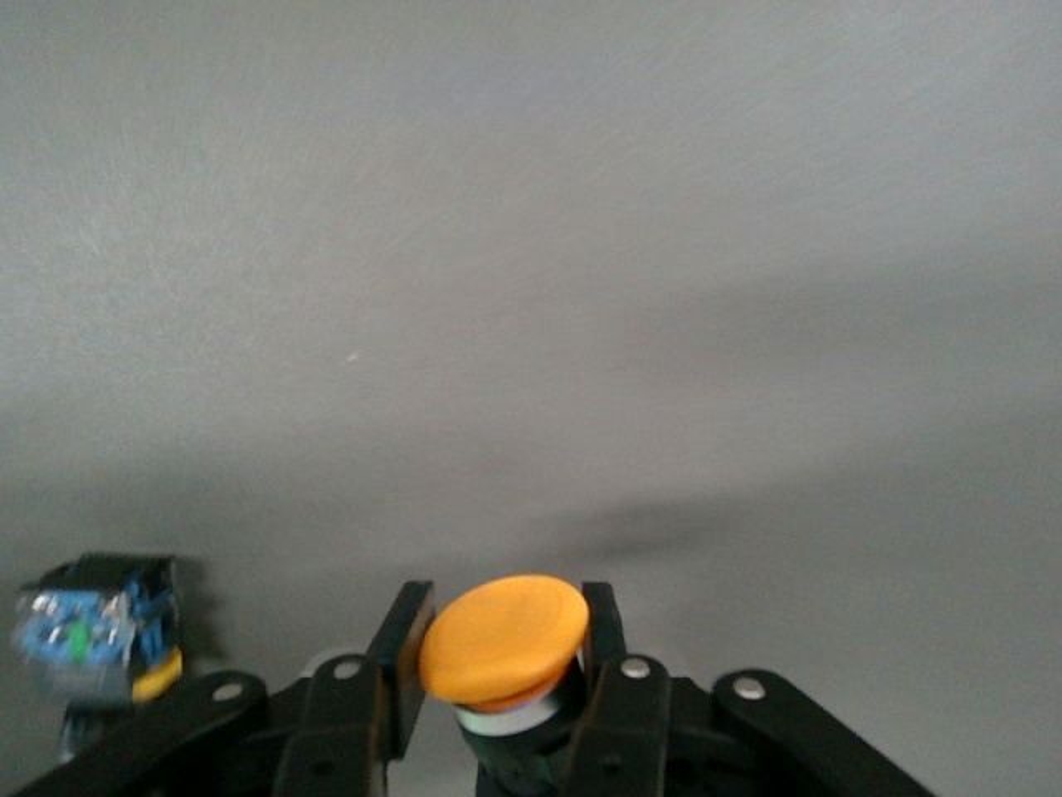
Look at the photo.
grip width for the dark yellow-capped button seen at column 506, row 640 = 4 centimeters
